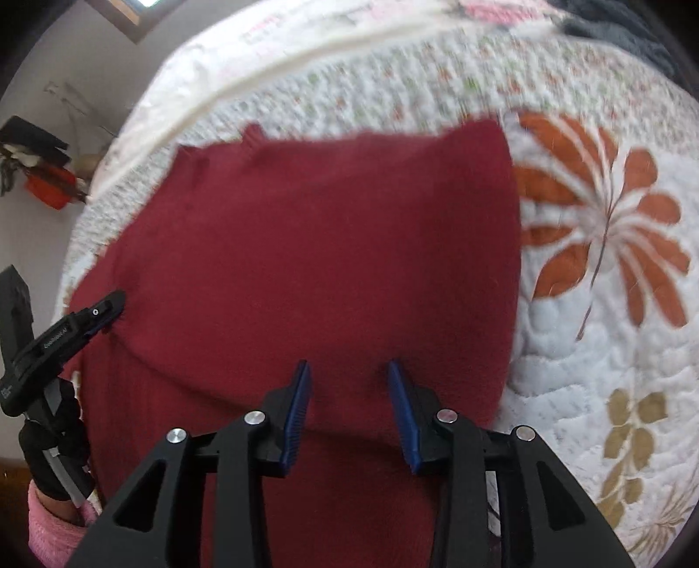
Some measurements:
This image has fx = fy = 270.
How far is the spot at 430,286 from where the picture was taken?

12 centimeters.

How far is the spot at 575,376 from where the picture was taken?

9 centimeters.

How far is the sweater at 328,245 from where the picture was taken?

15 centimeters.

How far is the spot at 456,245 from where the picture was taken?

12 centimeters.

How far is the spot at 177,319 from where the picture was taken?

18 centimeters.

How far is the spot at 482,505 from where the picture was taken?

4 centimeters.

